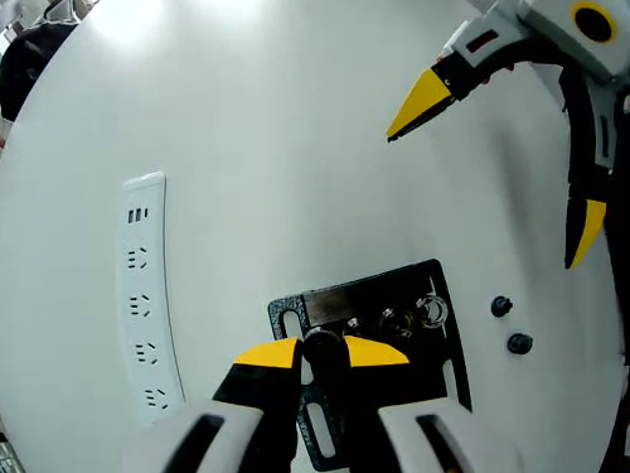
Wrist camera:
closest to lens, pixel (202, 245) or pixel (377, 357):
pixel (377, 357)
direct distance the small dark stopper at (319, 346)–pixel (242, 271) (cm):
10.0
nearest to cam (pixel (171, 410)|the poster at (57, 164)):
Poster not visible.
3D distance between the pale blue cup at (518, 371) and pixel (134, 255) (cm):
Not visible.
d_depth(pixel (165, 390), pixel (369, 337)) (cm):
3.0
